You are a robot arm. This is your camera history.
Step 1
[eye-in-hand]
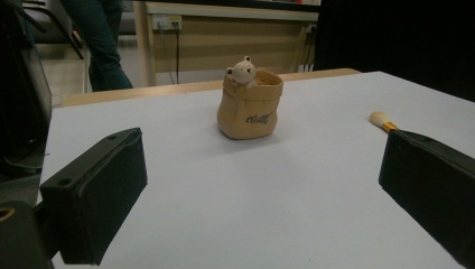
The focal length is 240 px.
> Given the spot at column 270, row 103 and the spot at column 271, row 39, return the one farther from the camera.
the spot at column 271, row 39
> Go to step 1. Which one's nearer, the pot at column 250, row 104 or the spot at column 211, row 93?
the pot at column 250, row 104
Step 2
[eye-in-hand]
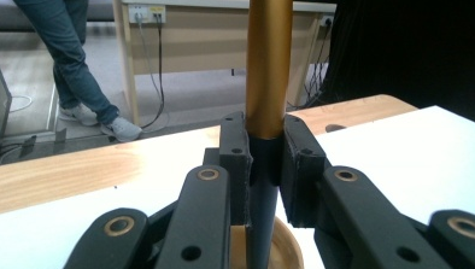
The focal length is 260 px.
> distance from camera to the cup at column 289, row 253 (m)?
0.142 meters
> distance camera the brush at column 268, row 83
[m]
0.088 meters
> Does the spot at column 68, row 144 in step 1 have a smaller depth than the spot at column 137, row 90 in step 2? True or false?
true
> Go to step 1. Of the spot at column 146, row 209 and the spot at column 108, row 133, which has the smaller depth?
the spot at column 146, row 209
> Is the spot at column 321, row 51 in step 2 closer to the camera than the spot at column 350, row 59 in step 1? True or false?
false
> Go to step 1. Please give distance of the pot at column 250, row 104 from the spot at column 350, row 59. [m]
1.263 meters
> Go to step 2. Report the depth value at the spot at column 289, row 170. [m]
0.086 meters
